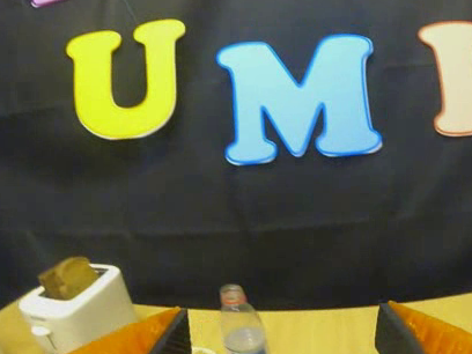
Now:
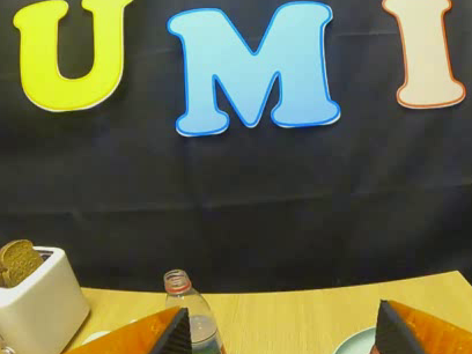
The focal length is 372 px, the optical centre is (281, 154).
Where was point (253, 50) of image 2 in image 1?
[299, 82]
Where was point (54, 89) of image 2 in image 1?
[109, 117]
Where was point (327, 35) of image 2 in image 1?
[369, 67]
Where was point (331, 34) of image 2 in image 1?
[372, 65]
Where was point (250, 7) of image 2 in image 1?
[294, 40]
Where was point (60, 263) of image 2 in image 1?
[115, 280]
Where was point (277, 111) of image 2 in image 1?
[322, 141]
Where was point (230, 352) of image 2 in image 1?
out of view
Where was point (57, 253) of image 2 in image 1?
[112, 271]
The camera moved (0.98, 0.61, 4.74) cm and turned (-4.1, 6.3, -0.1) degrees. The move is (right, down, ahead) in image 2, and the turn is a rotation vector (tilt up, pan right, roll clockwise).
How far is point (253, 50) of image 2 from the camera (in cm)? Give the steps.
Same point in image 1: (299, 82)
Lens distortion: too large to triangulate
Depth by eye ~ 73.7 cm
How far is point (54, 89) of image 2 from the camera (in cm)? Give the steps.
Same point in image 1: (109, 117)
Lens distortion: too large to triangulate
Depth by eye ~ 71.7 cm
